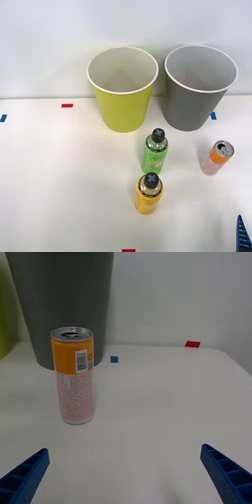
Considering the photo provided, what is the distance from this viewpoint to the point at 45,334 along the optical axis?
0.403 meters

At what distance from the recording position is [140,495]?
0.219 metres

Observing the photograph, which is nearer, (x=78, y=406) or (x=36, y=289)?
(x=78, y=406)

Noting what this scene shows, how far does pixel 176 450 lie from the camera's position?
280mm

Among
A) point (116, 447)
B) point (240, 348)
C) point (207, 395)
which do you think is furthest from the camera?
point (240, 348)

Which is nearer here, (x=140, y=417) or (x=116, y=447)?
(x=116, y=447)

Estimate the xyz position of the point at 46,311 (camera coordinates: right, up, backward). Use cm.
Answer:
(-14.2, 11.8, -37.6)

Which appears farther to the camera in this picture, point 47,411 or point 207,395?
point 207,395

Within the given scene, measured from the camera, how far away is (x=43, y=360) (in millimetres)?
442

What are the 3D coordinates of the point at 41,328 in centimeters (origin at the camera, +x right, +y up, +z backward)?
(-16.2, 9.4, -39.9)

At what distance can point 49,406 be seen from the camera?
341mm

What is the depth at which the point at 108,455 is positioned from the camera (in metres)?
0.263

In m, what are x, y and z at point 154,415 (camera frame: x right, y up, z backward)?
(0.047, -0.063, -0.341)

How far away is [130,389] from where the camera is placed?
0.403 m

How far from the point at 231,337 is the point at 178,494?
540mm

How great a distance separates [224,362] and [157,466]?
15.95 inches

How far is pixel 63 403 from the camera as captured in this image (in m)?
0.290

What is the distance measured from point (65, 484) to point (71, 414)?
9.9 cm

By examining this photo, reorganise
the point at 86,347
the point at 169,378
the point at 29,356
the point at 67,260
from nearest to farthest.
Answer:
the point at 86,347
the point at 67,260
the point at 169,378
the point at 29,356

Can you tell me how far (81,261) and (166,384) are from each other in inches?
10.62

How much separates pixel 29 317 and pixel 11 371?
0.391 feet

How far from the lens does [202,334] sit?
614mm

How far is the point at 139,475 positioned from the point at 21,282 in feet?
1.189
